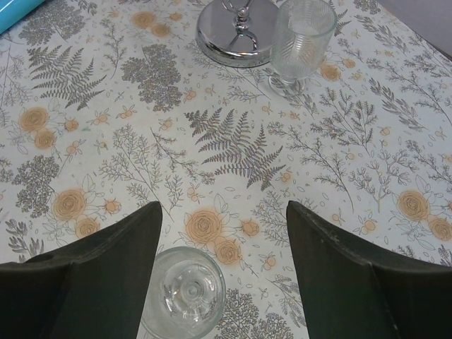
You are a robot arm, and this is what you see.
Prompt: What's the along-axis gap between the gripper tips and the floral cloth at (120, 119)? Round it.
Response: 23 centimetres

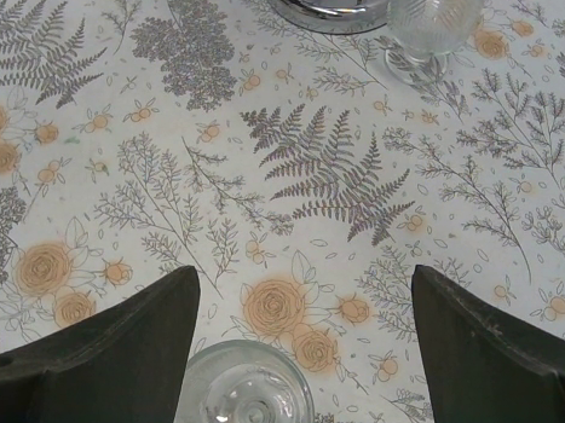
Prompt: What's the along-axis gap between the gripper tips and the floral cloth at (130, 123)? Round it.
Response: 23 centimetres

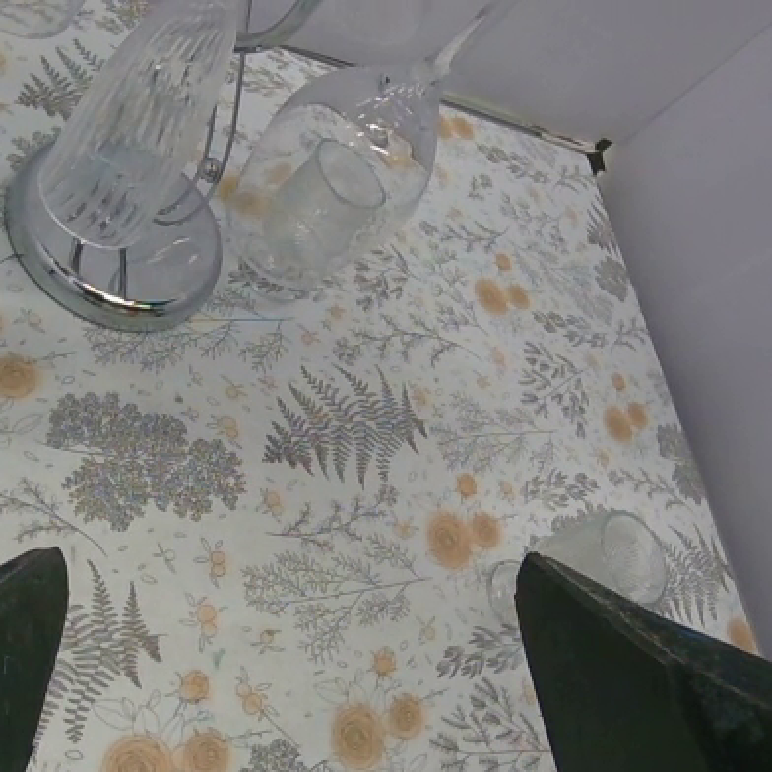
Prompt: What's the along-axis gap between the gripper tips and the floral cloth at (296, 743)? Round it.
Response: 10 centimetres

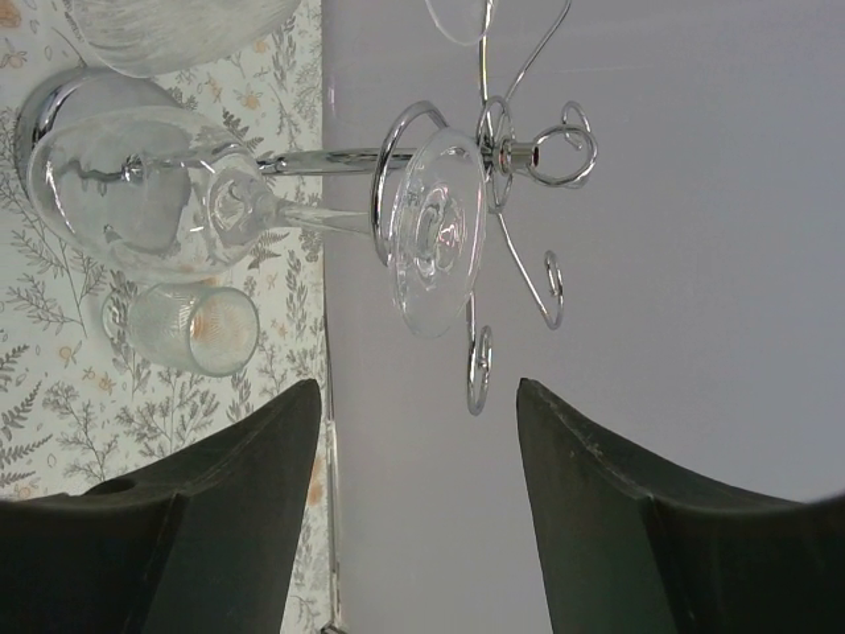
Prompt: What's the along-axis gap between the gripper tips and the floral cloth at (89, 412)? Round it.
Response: 13 centimetres

